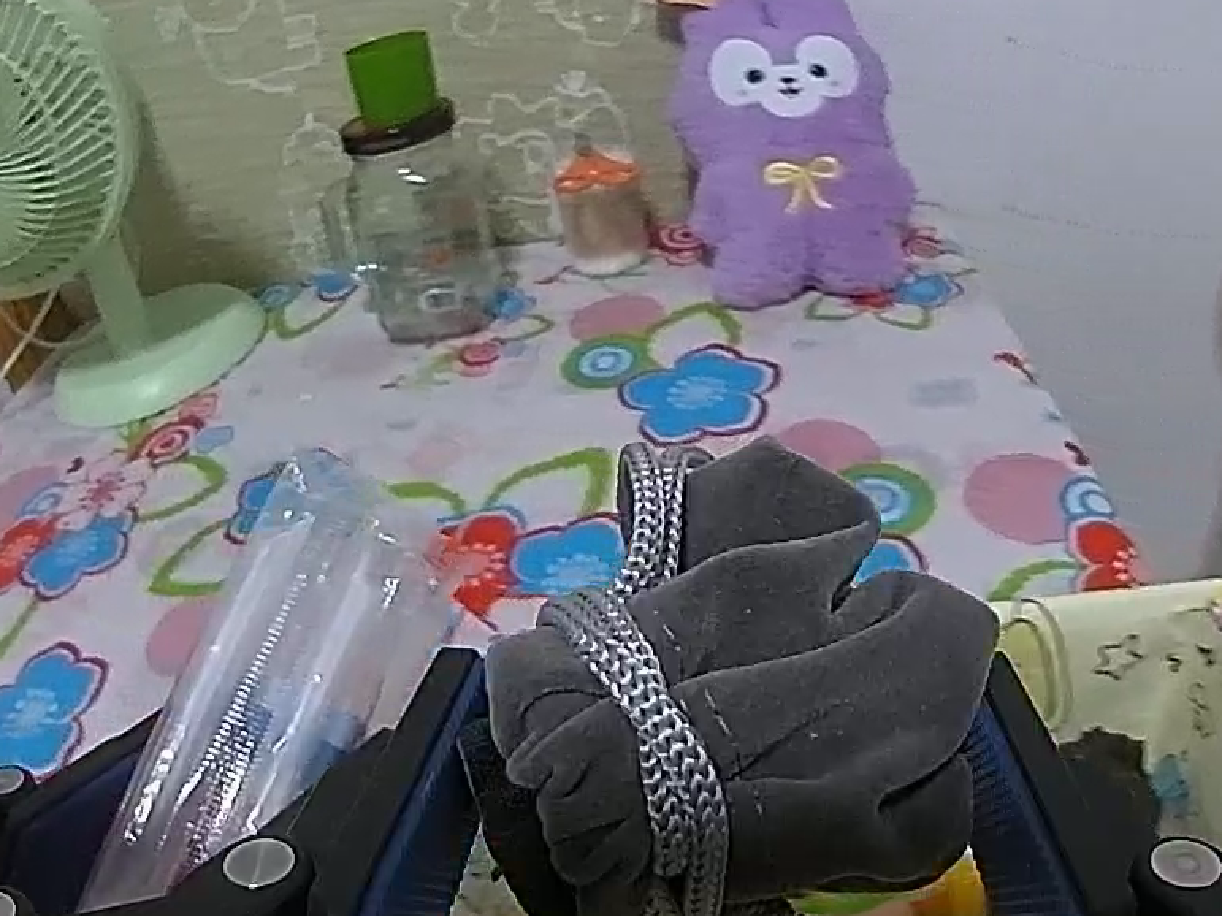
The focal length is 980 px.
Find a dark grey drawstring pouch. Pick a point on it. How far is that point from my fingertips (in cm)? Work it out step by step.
Where the fingertips would meet: at (729, 695), depth ≈ 12.9 cm
Dark grey drawstring pouch: at (742, 729), depth ≈ 9.3 cm
Forward = object depth - fingertip depth = 9.3 - 12.9 = -3.6 cm
Right of the fingertips ≈ 0.1 cm
Down from the fingertips ≈ -0.7 cm
Distance = √(forward² + right² + down²) = √((-3.6)² + 0.1² + (-0.7)²) = 3.7 cm
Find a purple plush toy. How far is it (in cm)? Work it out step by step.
Pixel: (777, 108)
Edge pixels: (694, 158), (886, 124)
Size in pixels = √((886 - 694)² + (158 - 124)²) = 195 px
Physical size ≈ 12.0 cm
Distance = focal length · physical size / size in pixels = 980 · 12.0 / 195 = 60.3 cm
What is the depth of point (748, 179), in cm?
56.2
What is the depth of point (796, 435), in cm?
47.2
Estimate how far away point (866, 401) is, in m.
0.490
